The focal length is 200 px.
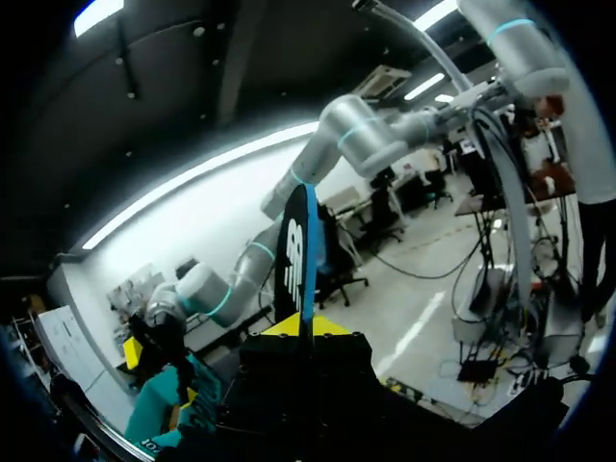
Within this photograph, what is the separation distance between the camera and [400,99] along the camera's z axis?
13.060 ft

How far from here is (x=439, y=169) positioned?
3.194 m

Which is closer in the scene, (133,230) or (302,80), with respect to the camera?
(133,230)

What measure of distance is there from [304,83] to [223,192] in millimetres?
2450

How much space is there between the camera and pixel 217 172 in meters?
2.948

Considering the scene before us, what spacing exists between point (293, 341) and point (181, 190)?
3386 mm

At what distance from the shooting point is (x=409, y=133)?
16.42 inches

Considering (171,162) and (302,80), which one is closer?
(171,162)

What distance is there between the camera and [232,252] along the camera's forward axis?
9.593 ft

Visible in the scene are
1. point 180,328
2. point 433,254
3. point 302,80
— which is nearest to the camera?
point 180,328

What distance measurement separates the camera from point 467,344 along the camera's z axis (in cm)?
68.1

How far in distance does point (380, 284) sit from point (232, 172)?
273.9cm

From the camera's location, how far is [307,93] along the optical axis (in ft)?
10.798

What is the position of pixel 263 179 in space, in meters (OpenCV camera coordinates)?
(-0.748, -0.940, 3.227)

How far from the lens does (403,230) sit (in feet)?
10.784

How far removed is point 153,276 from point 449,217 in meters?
4.438

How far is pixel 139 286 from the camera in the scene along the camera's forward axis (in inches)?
89.69

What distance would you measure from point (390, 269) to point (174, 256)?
9.924ft

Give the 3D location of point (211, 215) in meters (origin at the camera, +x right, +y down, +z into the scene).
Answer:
(-1.486, -0.323, 2.856)

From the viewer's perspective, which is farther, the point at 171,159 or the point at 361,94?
the point at 361,94

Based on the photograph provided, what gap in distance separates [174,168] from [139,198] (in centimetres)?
70.6

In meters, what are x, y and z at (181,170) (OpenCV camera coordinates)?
(-1.809, -0.932, 2.385)

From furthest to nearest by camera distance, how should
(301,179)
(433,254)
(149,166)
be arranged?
(149,166), (433,254), (301,179)
